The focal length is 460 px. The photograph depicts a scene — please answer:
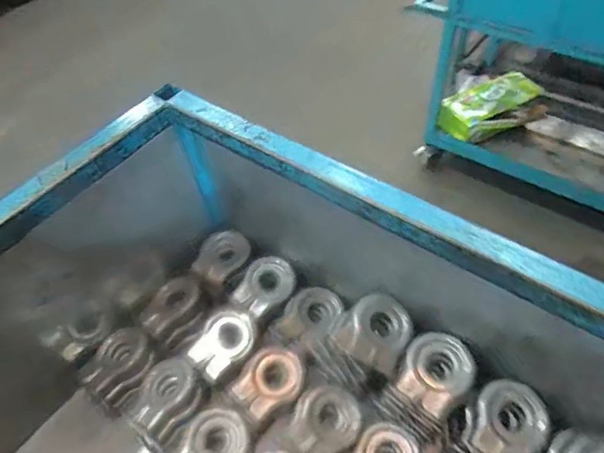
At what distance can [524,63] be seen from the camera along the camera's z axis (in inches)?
78.66

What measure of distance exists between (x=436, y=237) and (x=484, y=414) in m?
0.290

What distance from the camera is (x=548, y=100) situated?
1.714 metres

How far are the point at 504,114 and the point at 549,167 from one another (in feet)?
0.847

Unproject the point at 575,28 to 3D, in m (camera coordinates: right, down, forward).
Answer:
(0.883, -0.639, 1.475)

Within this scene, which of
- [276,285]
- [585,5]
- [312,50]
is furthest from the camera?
[312,50]

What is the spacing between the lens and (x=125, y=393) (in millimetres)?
775

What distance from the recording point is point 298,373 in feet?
2.480

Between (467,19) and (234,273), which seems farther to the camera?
(467,19)

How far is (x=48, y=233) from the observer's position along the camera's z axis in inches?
24.69

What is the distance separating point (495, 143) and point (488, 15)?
475mm

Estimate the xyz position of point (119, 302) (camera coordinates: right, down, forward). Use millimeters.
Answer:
(-325, 134, 811)

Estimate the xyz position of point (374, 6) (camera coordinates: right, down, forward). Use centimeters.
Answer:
(27.7, -83.6, 173.9)

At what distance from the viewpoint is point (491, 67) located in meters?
2.014

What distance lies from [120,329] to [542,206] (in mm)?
1626

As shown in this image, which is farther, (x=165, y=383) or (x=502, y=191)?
(x=502, y=191)

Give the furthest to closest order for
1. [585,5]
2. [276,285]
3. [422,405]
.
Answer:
1. [585,5]
2. [276,285]
3. [422,405]

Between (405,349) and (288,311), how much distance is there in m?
0.236

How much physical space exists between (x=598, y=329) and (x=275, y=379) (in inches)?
19.93

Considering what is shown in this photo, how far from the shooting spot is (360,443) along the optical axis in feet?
2.263

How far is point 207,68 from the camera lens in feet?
4.241

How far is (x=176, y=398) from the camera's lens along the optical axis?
2.417ft

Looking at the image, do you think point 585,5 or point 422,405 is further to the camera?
point 585,5
